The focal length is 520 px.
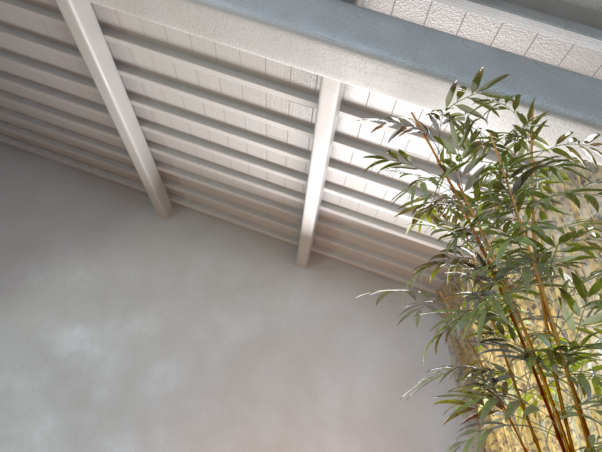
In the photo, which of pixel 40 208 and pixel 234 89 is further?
pixel 40 208

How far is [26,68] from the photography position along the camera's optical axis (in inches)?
202

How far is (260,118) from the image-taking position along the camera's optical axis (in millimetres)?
4495

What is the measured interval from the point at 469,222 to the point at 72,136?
5.38m

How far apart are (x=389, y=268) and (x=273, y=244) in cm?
158

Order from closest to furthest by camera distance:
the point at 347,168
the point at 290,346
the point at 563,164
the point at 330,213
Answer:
the point at 563,164
the point at 347,168
the point at 330,213
the point at 290,346

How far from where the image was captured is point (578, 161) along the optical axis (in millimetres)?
2723

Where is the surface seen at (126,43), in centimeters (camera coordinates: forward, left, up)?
(420, 140, 147)

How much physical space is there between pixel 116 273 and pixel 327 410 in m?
3.20

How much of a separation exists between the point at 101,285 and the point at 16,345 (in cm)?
119

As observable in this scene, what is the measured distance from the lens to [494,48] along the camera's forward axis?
8.96 ft

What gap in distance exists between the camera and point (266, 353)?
21.2ft

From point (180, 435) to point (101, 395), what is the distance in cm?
105

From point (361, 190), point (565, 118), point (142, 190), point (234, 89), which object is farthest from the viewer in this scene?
point (142, 190)

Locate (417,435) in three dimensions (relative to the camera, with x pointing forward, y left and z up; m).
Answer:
(6.19, -1.39, -2.49)

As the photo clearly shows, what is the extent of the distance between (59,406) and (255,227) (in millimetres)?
3146

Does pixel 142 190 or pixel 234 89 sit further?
pixel 142 190

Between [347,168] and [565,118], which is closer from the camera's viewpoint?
[565,118]

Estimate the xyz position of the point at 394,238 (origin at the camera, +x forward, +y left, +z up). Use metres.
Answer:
(5.83, -1.04, -0.14)

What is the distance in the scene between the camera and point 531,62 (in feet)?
8.87

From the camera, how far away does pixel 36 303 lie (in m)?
6.57

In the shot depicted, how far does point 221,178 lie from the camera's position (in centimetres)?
599

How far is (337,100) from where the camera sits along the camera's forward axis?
11.9ft
